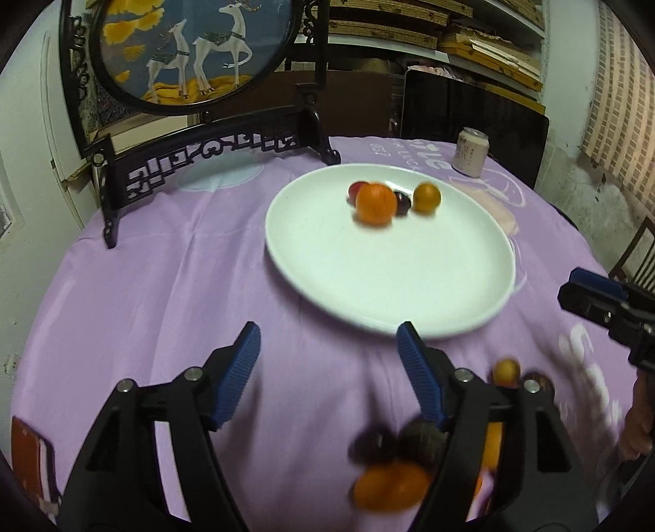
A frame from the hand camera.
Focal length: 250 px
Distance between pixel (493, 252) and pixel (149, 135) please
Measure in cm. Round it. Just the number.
125
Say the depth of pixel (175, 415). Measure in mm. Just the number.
53
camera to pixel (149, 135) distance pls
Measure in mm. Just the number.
805
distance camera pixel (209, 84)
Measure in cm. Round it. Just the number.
26
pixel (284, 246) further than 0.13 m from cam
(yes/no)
yes
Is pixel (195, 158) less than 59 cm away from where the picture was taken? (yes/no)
yes
